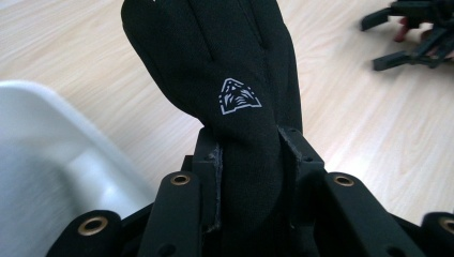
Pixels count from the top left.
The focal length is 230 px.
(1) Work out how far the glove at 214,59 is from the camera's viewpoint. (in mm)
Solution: I'd say 91 mm.
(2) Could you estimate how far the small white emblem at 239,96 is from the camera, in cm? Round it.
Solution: It's roughly 9 cm from the lens.
